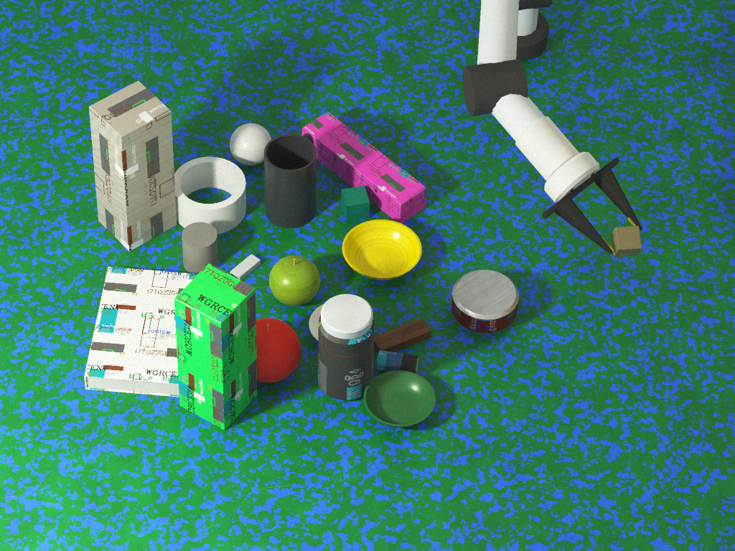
Question: How far does the block seen at (626,241) sit from the box seen at (216,346)?
Answer: Looks like 0.54 m.

Question: How far off is the book seen at (136,333) from the USB stick seen at (245,267)?
Answer: About 0.19 m apart.

Question: I want to know how far the box seen at (216,346) is from the camera.
Answer: It's roughly 2.94 m from the lens.

Question: What's the range from the camera to the surface at (349,88)?
Answer: About 3.46 m from the camera.

Question: Quick sanity check: the book seen at (136,333) more than 7.2 m out from the camera?
Answer: No

Question: Find out if the block seen at (626,241) is farther than 5 m from the camera
Answer: No

